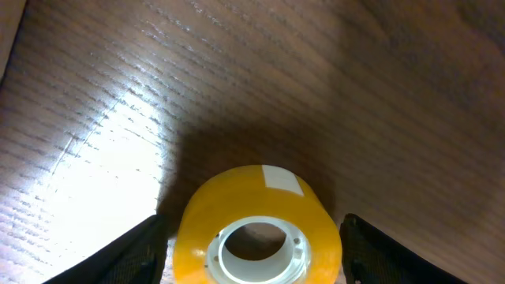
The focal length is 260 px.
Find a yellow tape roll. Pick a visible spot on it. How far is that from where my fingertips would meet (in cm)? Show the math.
Where the fingertips would meet: pixel (249, 235), depth ≈ 9.5 cm
Yellow tape roll: pixel (255, 193), depth ≈ 7.7 cm
Forward = object depth - fingertip depth = 7.7 - 9.5 = -1.8 cm
Right of the fingertips ≈ 0.2 cm
Down from the fingertips ≈ -1.9 cm
Total distance = √(forward² + right² + down²) = √((-1.8)² + 0.2² + (-1.9)²) = 2.6 cm
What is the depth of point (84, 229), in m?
0.096
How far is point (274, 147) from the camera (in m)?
0.093
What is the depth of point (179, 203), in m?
0.096
